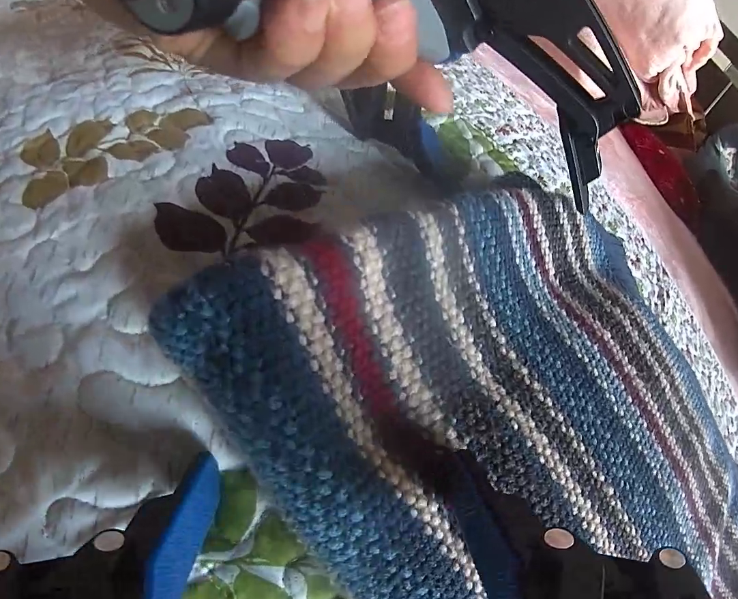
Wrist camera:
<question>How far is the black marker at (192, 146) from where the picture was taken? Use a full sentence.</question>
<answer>This photo doesn't show any black marker.</answer>
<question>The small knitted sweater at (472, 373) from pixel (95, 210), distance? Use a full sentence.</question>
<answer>The distance separating the small knitted sweater at (472, 373) and pixel (95, 210) is roughly 15.8 cm.</answer>
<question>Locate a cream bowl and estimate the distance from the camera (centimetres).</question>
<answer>I can't spot any cream bowl.</answer>
